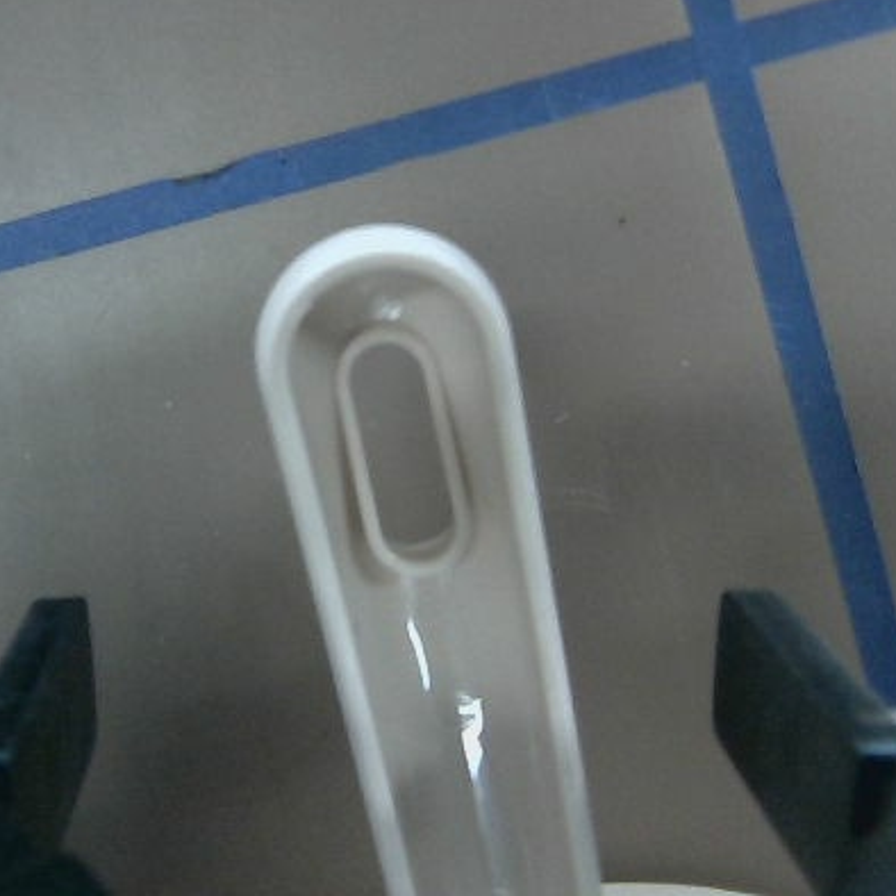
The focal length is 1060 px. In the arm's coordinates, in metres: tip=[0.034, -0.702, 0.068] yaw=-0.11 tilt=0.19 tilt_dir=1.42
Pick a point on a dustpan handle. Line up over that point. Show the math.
Dustpan handle: at (412, 490)
Going straight down, the gripper lands at: (386, 525)
Error right in the image ≈ 0.005 m
Error up in the image ≈ 0.007 m
Image right, in the arm's axes = (cos(yaw), sin(yaw)) = (cos(-0.11), sin(-0.11)) = (0.994, -0.110)
Image up, in the arm's axes = (-sin(yaw), cos(yaw)) = (0.110, 0.994)
Move = error right × image right + error up × image up = 0.005 × (0.994, -0.110) + 0.007 × (0.110, 0.994) = (0.006, 0.006) m
Target = tip + move = (0.034, -0.702) + (0.006, 0.006) = (0.040, -0.696) m
Length of the move = √(0.006² + 0.006²) = 0.008 m
Lined up already (within 0.02 m)? 0.008 < 0.02, so yes
